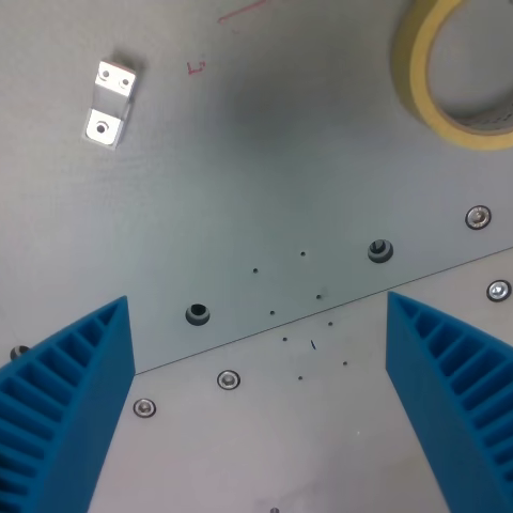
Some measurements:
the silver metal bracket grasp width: 22 millimeters
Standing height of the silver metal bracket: 30 millimeters
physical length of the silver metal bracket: 50 millimeters
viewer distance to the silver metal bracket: 379 millimeters
